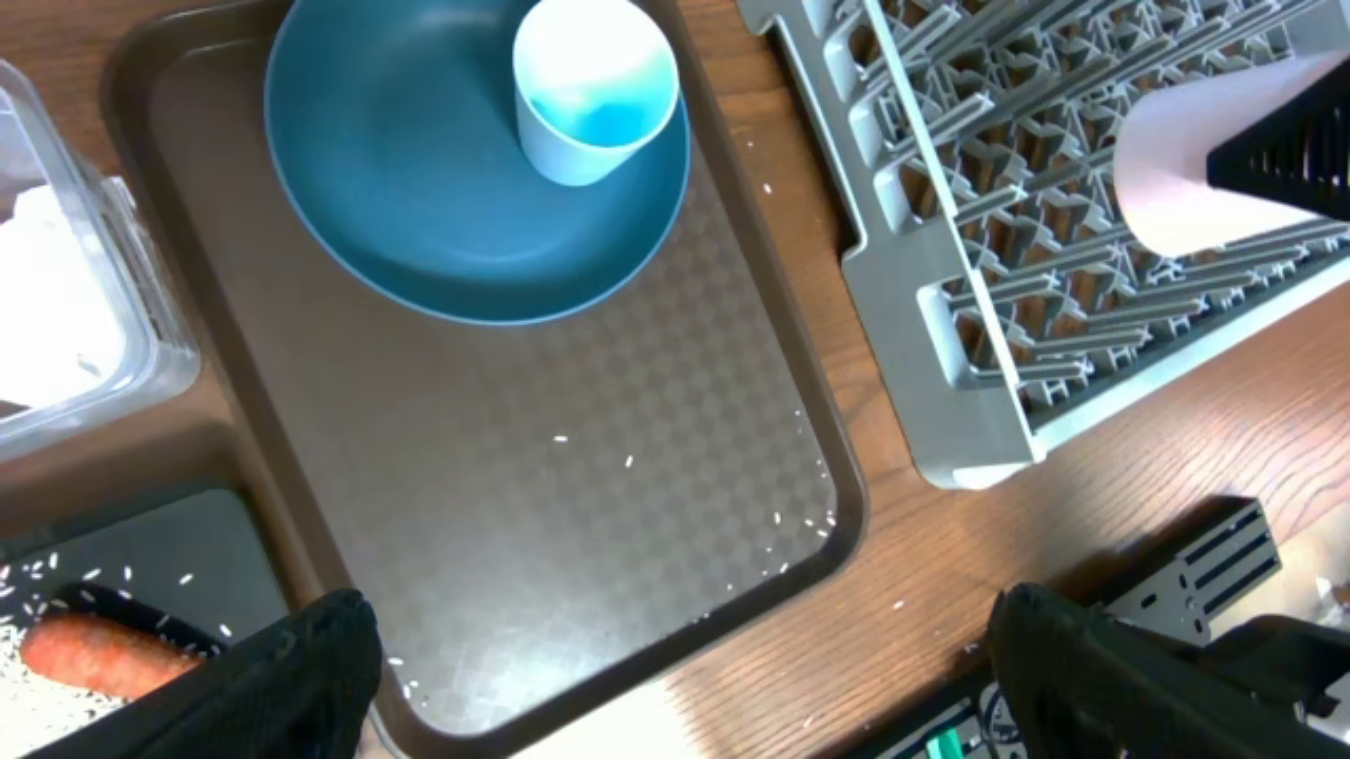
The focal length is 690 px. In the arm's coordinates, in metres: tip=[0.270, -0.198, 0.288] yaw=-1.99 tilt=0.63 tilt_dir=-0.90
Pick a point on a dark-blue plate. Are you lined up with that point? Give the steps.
Dark-blue plate: at (490, 245)
Where the gripper would land, going straight down: (502, 489)
Error right in the picture ~ -0.012 m
Error up in the picture ~ 0.133 m
Picture right, in the arm's axes = (cos(yaw), sin(yaw)) = (cos(-1.99), sin(-1.99)) = (-0.407, -0.913)
Picture up, in the arm's axes = (-sin(yaw), cos(yaw)) = (0.913, -0.407)
Move = error right * picture right + error up * picture up = -0.012 * (-0.407, -0.913) + 0.133 * (0.913, -0.407) = (0.126, -0.043) m
Target = tip + move = (0.270, -0.198) + (0.126, -0.043) = (0.396, -0.241) m
Length of the move = sqrt(0.126**2 + (-0.043)**2) = 0.133 m
Lined up (within 0.02 m)? 0.133 >= 0.02, so no
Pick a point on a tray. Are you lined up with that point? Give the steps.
Tray: at (574, 483)
Where the gripper would land, going straight down: (502, 489)
Error right in the picture ~ 0.039 m
Error up in the picture ~ 0.002 m
Picture right, in the arm's axes = (cos(yaw), sin(yaw)) = (cos(-1.99), sin(-1.99)) = (-0.407, -0.913)
Picture up, in the arm's axes = (-sin(yaw), cos(yaw)) = (0.913, -0.407)
Move = error right * picture right + error up * picture up = 0.039 * (-0.407, -0.913) + 0.002 * (0.913, -0.407) = (-0.014, -0.036) m
Target = tip + move = (0.270, -0.198) + (-0.014, -0.036) = (0.256, -0.234) m
Length of the move = sqrt((-0.014)**2 + (-0.036)**2) = 0.039 m
Lined up (within 0.02 m)? 0.039 >= 0.02, so no
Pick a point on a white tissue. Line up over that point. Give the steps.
White tissue: at (64, 340)
Where the gripper would land, going straight down: (502, 489)
Error right in the picture ~ -0.190 m
Error up in the picture ~ 0.067 m
Picture right, in the arm's axes = (cos(yaw), sin(yaw)) = (cos(-1.99), sin(-1.99)) = (-0.407, -0.913)
Picture up, in the arm's axes = (-sin(yaw), cos(yaw)) = (0.913, -0.407)
Move = error right * picture right + error up * picture up = -0.190 * (-0.407, -0.913) + 0.067 * (0.913, -0.407) = (0.139, 0.146) m
Target = tip + move = (0.270, -0.198) + (0.139, 0.146) = (0.409, -0.052) m
Length of the move = sqrt(0.139**2 + 0.146**2) = 0.202 m
Lined up before the move (within 0.02 m)? 0.202 >= 0.02, so no
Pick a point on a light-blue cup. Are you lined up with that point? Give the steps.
Light-blue cup: at (593, 55)
Where the gripper would land, going straight down: (502, 489)
Error right in the picture ~ 0.031 m
Error up in the picture ~ 0.216 m
Picture right, in the arm's axes = (cos(yaw), sin(yaw)) = (cos(-1.99), sin(-1.99)) = (-0.407, -0.913)
Picture up, in the arm's axes = (-sin(yaw), cos(yaw)) = (0.913, -0.407)
Move = error right * picture right + error up * picture up = 0.031 * (-0.407, -0.913) + 0.216 * (0.913, -0.407) = (0.185, -0.116) m
Target = tip + move = (0.270, -0.198) + (0.185, -0.116) = (0.455, -0.314) m
Length of the move = sqrt(0.185**2 + (-0.116)**2) = 0.218 m
Lined up (within 0.02 m)? 0.218 >= 0.02, so no
